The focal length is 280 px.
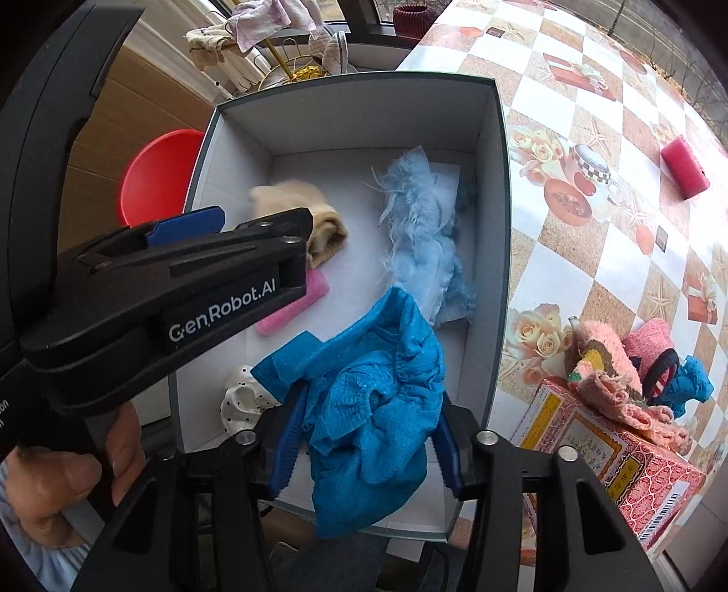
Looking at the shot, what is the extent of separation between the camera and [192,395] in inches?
7.20

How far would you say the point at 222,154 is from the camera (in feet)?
0.582

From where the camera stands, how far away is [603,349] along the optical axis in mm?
145

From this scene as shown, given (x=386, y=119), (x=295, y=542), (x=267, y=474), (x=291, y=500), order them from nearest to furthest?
(x=267, y=474) → (x=291, y=500) → (x=386, y=119) → (x=295, y=542)

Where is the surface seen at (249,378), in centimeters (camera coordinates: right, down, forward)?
(-9.3, 5.3, 20.3)

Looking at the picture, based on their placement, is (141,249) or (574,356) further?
(574,356)

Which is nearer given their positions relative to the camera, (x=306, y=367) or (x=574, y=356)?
(x=306, y=367)

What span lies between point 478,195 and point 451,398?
0.165 m

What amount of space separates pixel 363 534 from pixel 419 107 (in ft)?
1.645

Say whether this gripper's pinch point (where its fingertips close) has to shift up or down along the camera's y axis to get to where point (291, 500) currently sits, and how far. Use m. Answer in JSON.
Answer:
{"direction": "down", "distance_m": 0.090}

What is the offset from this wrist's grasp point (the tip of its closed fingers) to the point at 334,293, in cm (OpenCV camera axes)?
(-2.9, -5.2, 10.5)

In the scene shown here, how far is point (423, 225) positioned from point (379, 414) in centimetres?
13.5

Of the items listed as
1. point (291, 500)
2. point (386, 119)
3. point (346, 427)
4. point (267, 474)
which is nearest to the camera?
point (267, 474)

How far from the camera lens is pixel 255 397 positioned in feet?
0.617

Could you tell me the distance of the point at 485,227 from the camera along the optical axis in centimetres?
16.6

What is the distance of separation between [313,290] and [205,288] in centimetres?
16.7

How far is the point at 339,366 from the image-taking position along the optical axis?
0.351 ft

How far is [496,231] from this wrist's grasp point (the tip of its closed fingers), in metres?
0.106

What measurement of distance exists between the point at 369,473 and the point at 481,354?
0.099 m

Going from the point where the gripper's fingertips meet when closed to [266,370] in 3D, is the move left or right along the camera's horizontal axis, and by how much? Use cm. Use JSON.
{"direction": "left", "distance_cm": 4.4}

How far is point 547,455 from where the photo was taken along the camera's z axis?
6.7cm

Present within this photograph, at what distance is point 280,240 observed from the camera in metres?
0.086

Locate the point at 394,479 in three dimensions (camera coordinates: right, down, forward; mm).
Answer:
(9, 57, 83)

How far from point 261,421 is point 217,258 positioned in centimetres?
5.5

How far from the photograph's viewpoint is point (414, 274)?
187 millimetres

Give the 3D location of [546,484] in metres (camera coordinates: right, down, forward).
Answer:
(0.052, 0.050, 0.057)

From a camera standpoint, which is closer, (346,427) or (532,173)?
(346,427)
